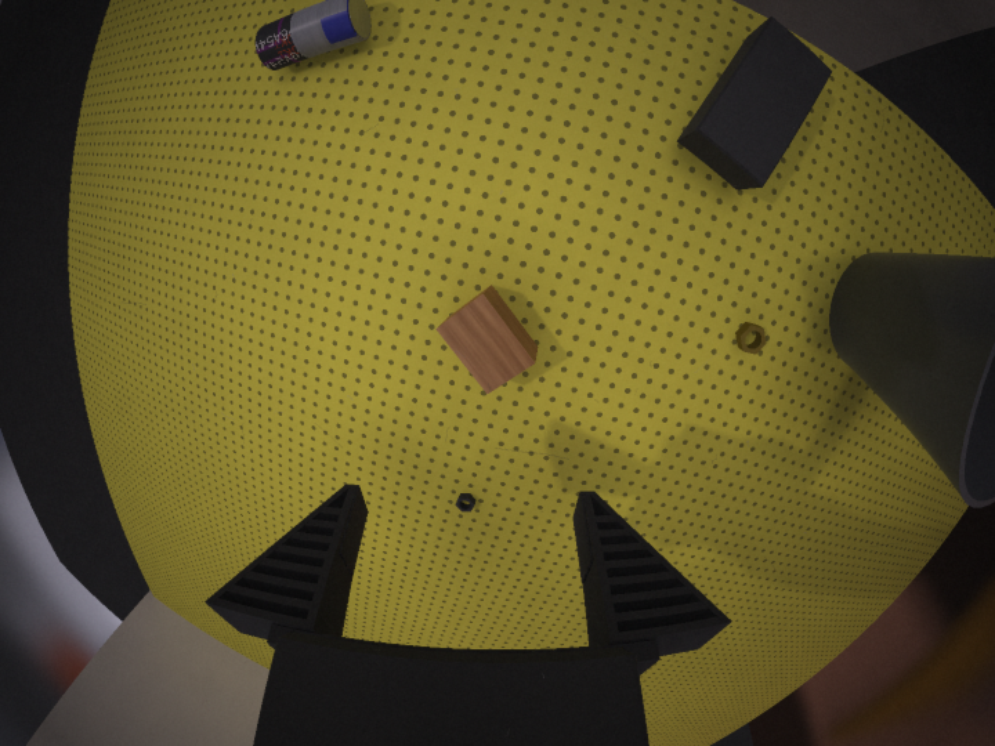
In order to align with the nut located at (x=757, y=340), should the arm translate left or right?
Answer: right
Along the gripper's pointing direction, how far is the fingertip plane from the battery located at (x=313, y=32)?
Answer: 11.1 cm
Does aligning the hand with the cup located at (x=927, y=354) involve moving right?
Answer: yep
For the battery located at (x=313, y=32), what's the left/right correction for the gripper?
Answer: left 7.1 cm
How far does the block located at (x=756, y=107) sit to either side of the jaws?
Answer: right 10.5 cm
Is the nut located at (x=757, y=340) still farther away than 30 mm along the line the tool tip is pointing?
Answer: yep
